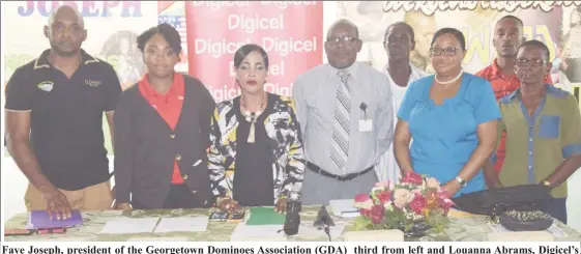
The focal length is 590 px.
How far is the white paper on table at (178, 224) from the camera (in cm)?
293.0
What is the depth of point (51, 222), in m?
2.994
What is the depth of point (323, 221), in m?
2.879
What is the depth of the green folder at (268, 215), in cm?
302.5
